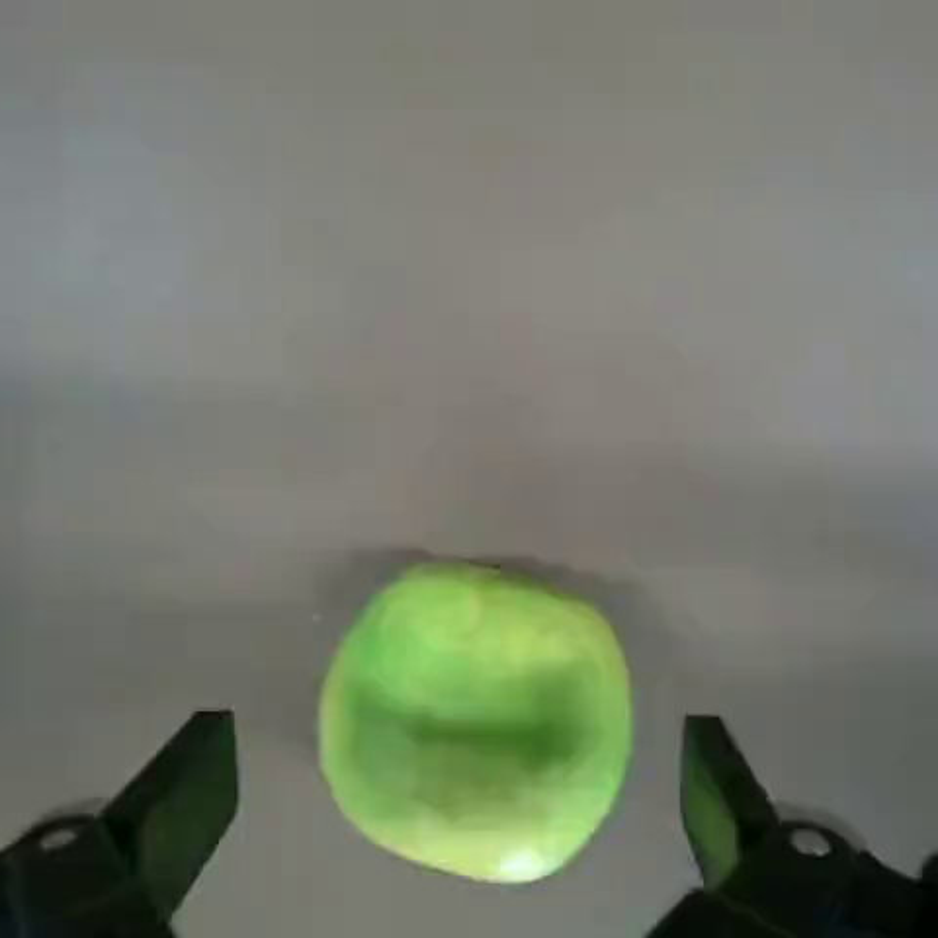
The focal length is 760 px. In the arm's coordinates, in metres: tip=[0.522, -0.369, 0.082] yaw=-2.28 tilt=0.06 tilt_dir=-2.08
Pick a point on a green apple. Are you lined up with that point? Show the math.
Green apple: at (475, 712)
Going straight down, the gripper lands at: (464, 685)
Gap right in the picture ≈ 0.003 m
Gap up in the picture ≈ -0.007 m
Picture right, in the arm's axes = (cos(yaw), sin(yaw)) = (cos(-2.28), sin(-2.28)) = (-0.651, -0.759)
Picture up, in the arm's axes = (-sin(yaw), cos(yaw)) = (0.759, -0.651)
Move = gap right × picture right + gap up × picture up = 0.003 × (-0.651, -0.759) + (-0.007) × (0.759, -0.651) = (-0.007, 0.002) m
Target = tip + move = (0.522, -0.369) + (-0.007, 0.002) = (0.515, -0.367) m
Distance to move = √((-0.007)² + 0.002²) = 0.007 m
Lined up (within 0.02 m)? 0.007 < 0.02, so yes
